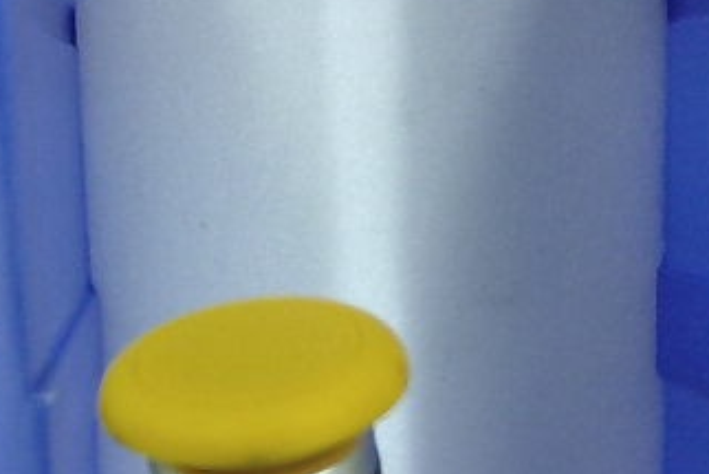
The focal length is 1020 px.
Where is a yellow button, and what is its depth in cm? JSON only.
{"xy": [245, 386], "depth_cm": 13.8}
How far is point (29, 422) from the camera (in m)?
0.200
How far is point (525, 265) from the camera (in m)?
0.308
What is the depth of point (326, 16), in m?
0.296
